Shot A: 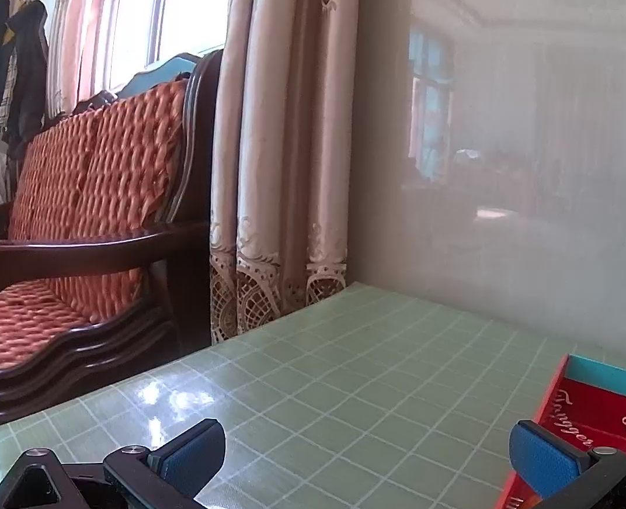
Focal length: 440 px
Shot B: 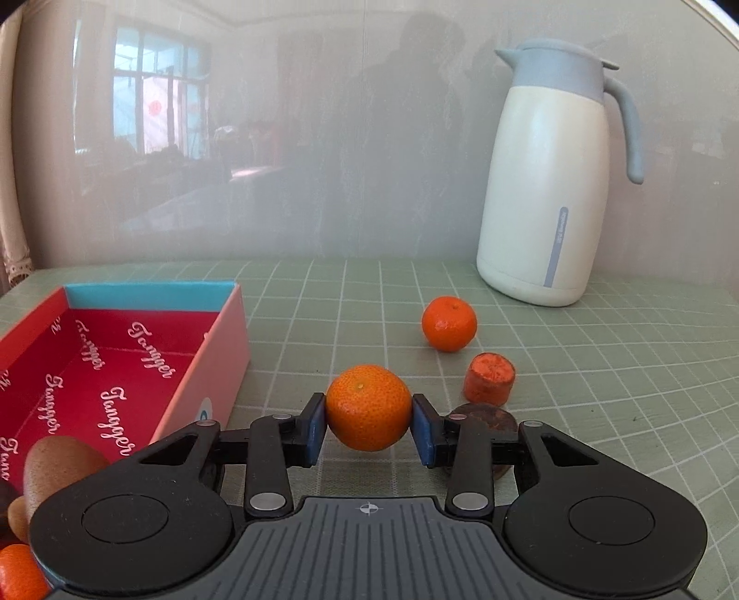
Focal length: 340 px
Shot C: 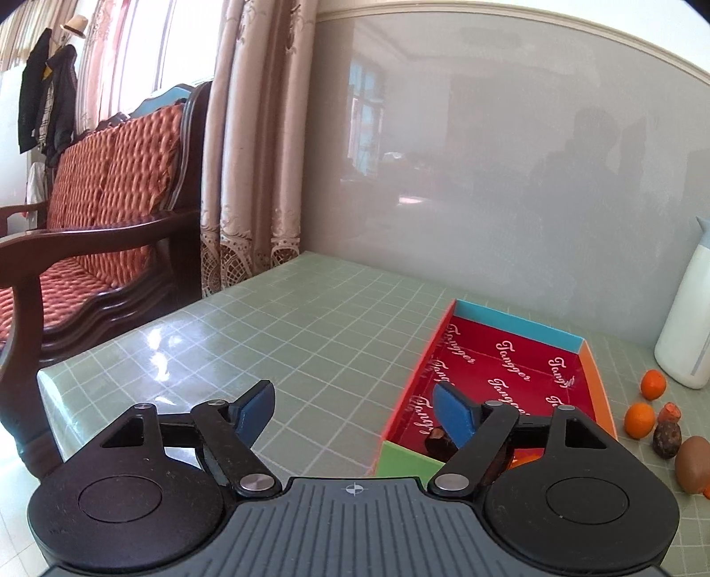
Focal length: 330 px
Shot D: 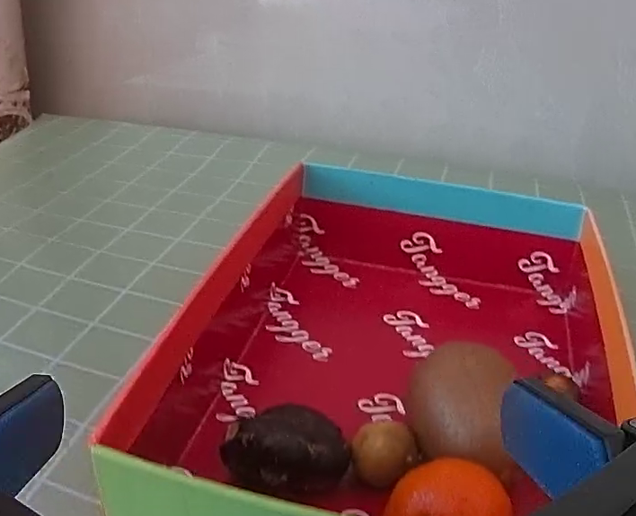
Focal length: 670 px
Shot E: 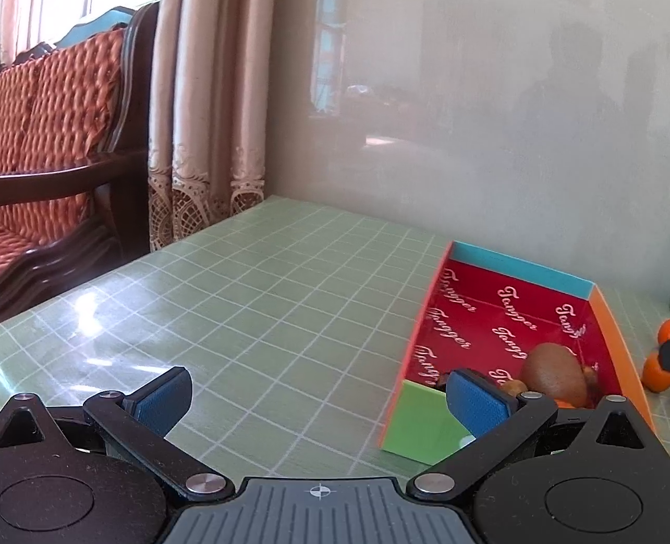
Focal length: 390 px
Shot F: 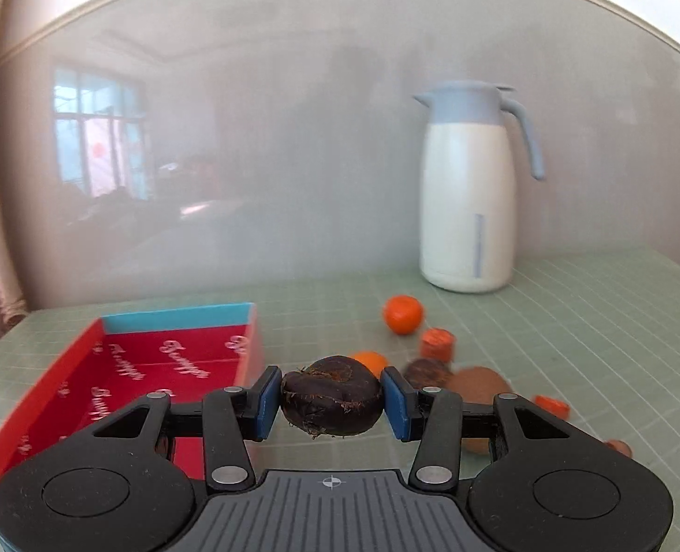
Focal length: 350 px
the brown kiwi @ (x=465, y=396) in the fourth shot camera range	0.234 metres
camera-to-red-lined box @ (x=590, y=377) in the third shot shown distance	0.261 metres
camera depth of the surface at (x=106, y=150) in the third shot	0.824 metres
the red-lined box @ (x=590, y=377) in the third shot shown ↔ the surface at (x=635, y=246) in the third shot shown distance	0.332 metres
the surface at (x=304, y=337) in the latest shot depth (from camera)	0.356 metres
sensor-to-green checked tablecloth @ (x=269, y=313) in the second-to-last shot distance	0.335 metres
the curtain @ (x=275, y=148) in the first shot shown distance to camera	0.607 metres
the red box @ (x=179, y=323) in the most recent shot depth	0.300 metres
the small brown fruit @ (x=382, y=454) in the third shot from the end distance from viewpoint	0.233 metres
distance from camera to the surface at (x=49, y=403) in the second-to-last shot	0.194 metres
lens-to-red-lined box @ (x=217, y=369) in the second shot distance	0.164 metres
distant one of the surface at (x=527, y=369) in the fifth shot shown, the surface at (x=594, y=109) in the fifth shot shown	The surface at (x=594, y=109) in the fifth shot shown
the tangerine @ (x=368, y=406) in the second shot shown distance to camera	0.122 metres
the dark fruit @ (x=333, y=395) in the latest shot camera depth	0.113 metres
